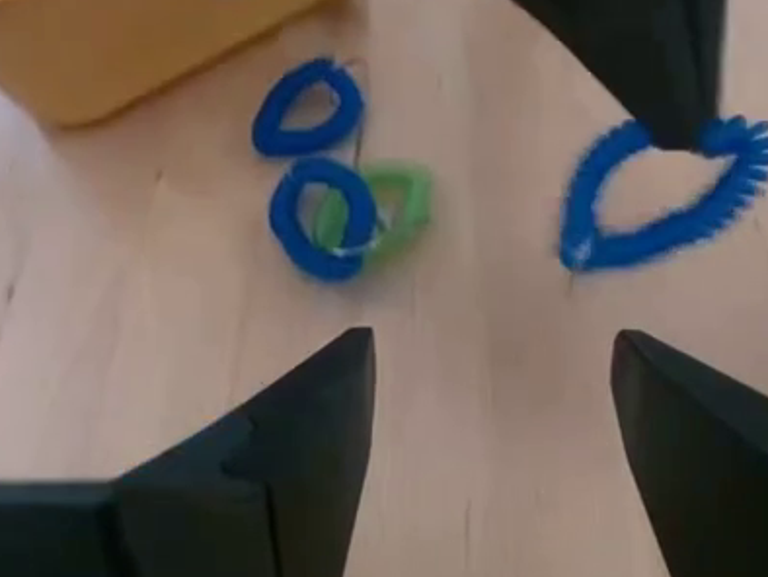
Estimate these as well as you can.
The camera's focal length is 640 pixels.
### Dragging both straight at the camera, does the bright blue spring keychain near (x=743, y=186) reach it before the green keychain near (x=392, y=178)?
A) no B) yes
B) yes

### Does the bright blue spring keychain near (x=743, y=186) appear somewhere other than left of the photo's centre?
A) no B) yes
B) yes

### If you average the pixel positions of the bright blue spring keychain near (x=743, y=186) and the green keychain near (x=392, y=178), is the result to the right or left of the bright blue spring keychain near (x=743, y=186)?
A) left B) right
A) left

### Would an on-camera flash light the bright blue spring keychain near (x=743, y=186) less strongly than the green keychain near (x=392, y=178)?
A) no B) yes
A) no

